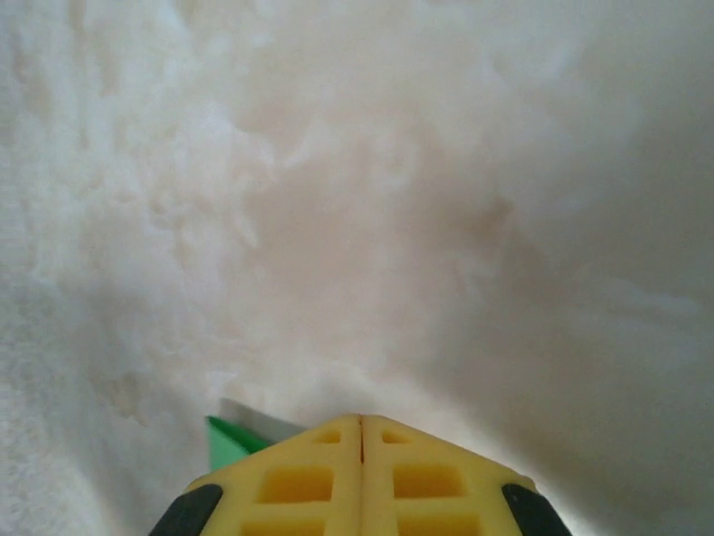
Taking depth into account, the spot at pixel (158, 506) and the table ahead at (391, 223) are 200 millimetres apart.
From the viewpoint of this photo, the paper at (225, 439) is 154 millimetres away.
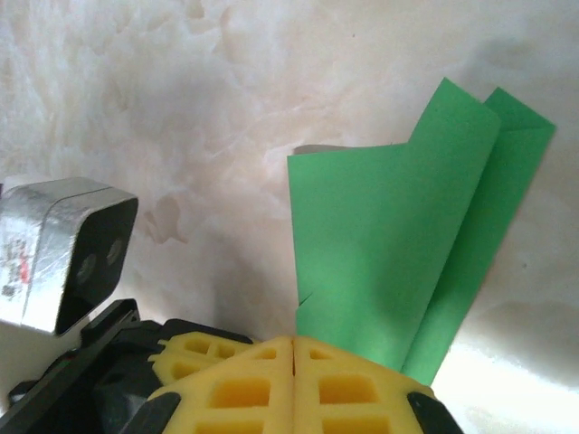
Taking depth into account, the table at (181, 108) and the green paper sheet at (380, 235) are 123 millimetres apart.
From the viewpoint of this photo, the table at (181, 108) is 179 millimetres away.
